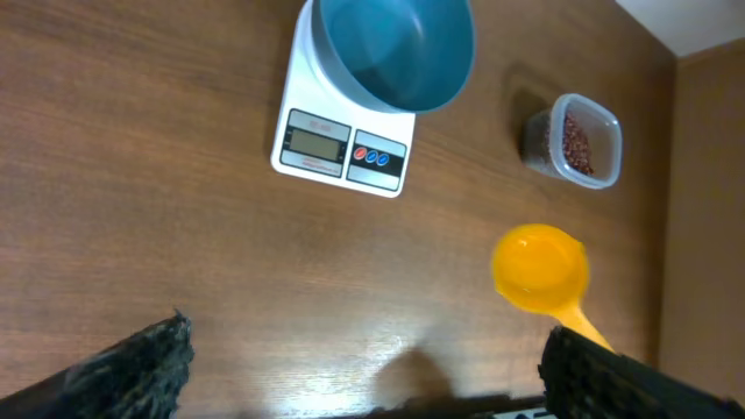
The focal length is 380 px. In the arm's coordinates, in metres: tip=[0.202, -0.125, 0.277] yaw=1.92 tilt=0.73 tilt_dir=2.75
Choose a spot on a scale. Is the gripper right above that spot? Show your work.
Scale: pixel (341, 148)
Going straight down, the gripper lands at: (206, 260)
Offset right in the image ≈ 0.124 m
Offset up in the image ≈ 0.115 m
Image right, in the arm's axes = (cos(yaw), sin(yaw)) = (cos(1.92), sin(1.92)) = (-0.342, 0.940)
Image up, in the arm's axes = (-sin(yaw), cos(yaw)) = (-0.940, -0.342)
Move = offset right * image right + offset up * image up = 0.124 * (-0.342, 0.940) + 0.115 * (-0.940, -0.342) = (-0.151, 0.077) m
Target = tip + move = (0.202, -0.125) + (-0.151, 0.077) = (0.051, -0.048) m
Length of the move = sqrt((-0.151)^2 + 0.077^2) = 0.169 m
Lined up (within 0.02 m)? 0.169 >= 0.02, so no
